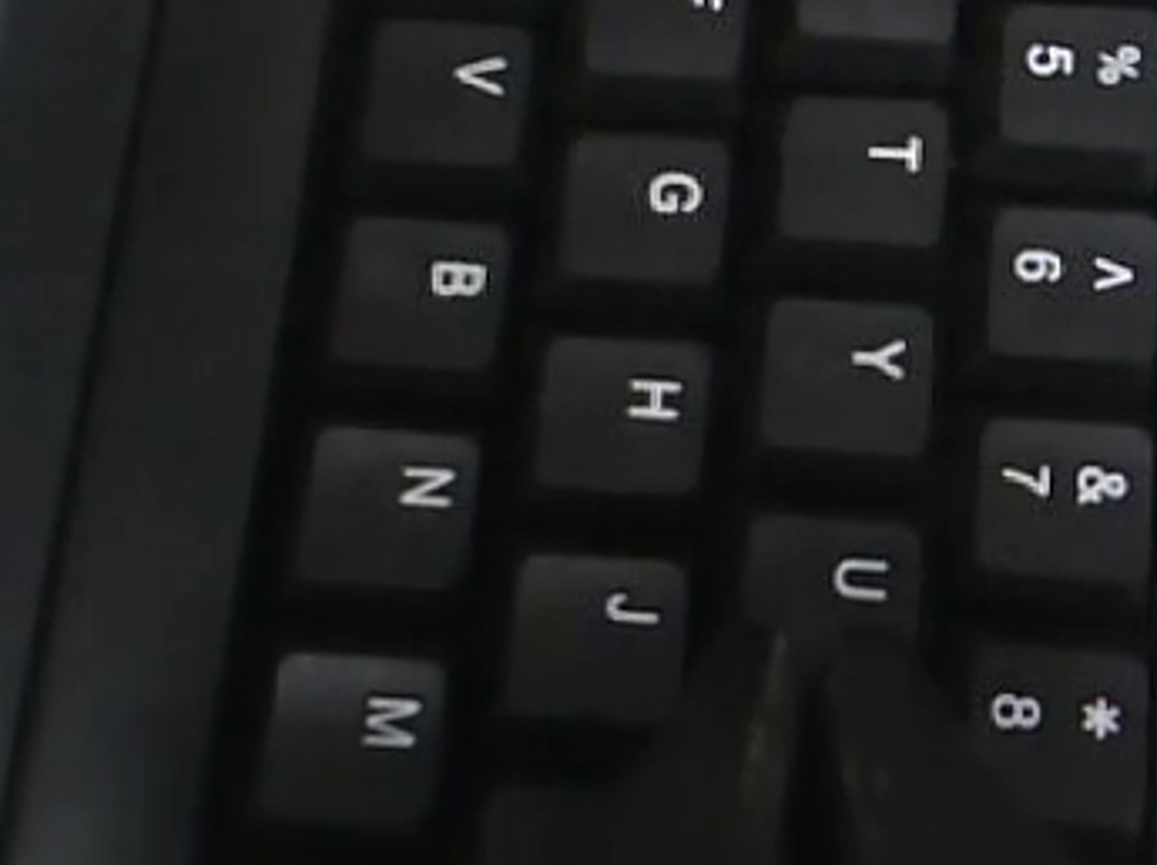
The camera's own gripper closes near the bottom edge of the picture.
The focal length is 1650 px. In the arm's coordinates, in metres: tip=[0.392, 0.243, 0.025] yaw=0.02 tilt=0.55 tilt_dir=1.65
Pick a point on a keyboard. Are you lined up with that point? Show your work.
Keyboard: at (692, 35)
Going straight down, the gripper lands at: (807, 819)
Error right in the picture ~ -0.012 m
Error up in the picture ~ 0.068 m
Picture right, in the arm's axes = (cos(yaw), sin(yaw)) = (cos(0.02), sin(0.02)) = (1.000, 0.020)
Picture up, in the arm's axes = (-sin(yaw), cos(yaw)) = (-0.020, 1.000)
Move = error right * picture right + error up * picture up = -0.012 * (1.000, 0.020) + 0.068 * (-0.020, 1.000) = (-0.013, 0.068) m
Target = tip + move = (0.392, 0.243) + (-0.013, 0.068) = (0.379, 0.311) m
Length of the move = sqrt((-0.013)**2 + 0.068**2) = 0.069 m
Lined up (within 0.02 m)? 0.069 >= 0.02, so no
